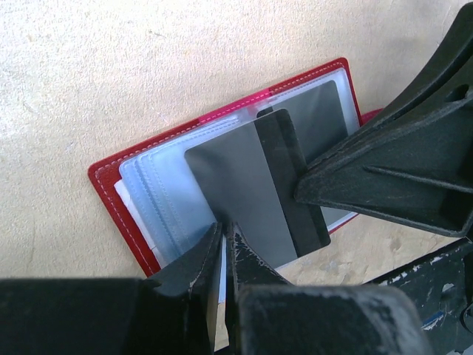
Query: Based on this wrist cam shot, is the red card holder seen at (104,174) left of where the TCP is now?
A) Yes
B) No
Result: A) Yes
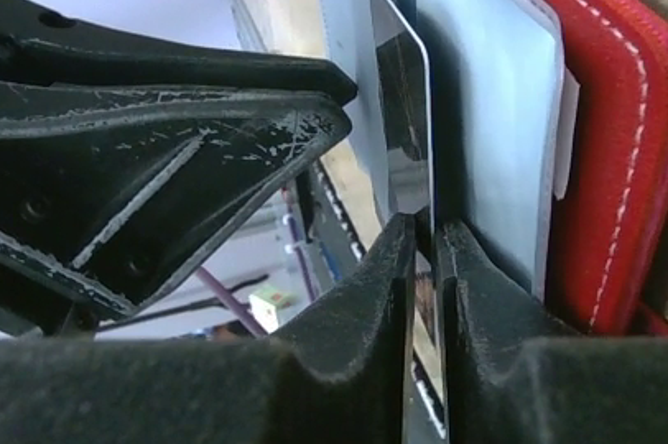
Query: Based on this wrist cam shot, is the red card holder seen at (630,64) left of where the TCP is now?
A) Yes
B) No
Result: B) No
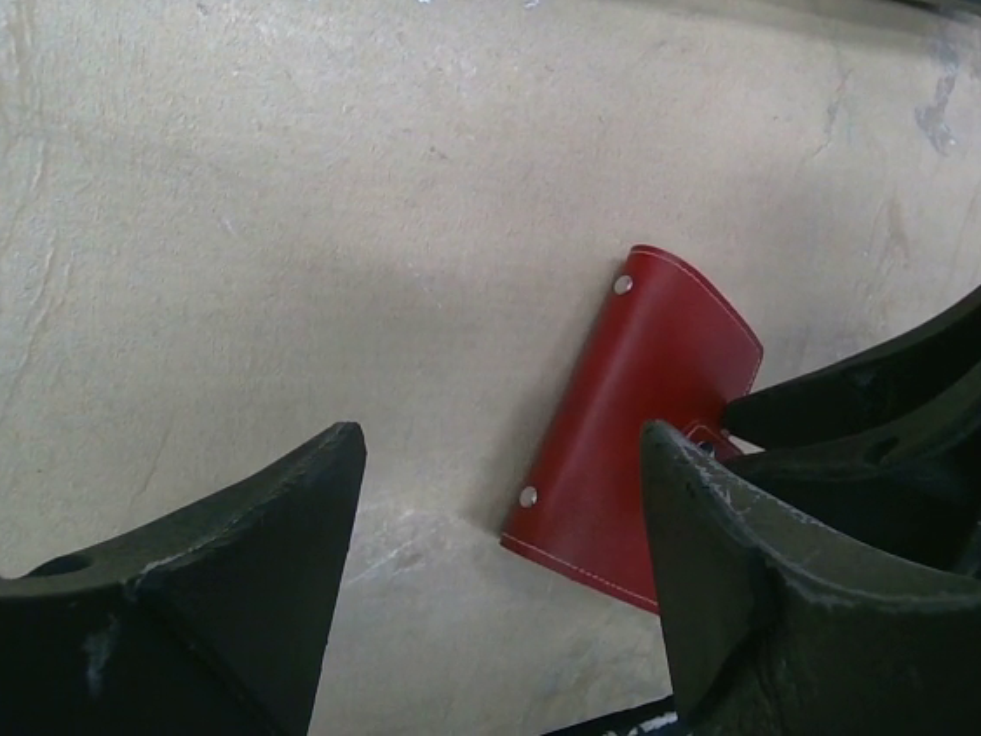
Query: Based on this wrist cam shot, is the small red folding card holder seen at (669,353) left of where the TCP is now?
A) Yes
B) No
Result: B) No
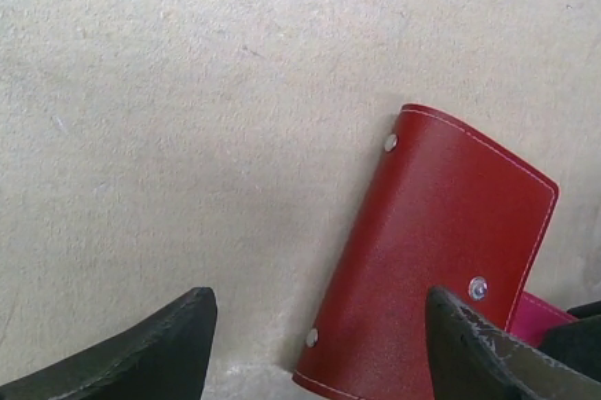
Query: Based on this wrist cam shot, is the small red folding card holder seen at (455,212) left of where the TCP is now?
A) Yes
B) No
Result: B) No
